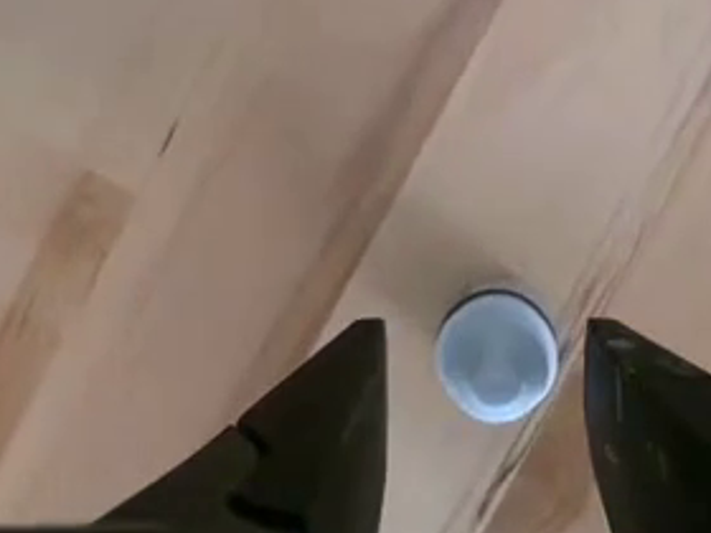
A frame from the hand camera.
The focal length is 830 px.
Q1. is the white cap at pixel x=496, y=356 closer than 0.27 m to the camera
Reply YES or NO.
A1. YES

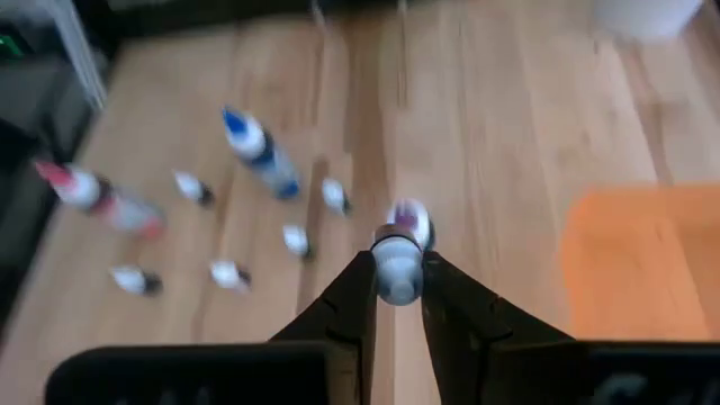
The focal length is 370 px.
Q2. is point x=480, y=153 closer than 0.6 m to the camera
Reply YES or NO.
A2. YES

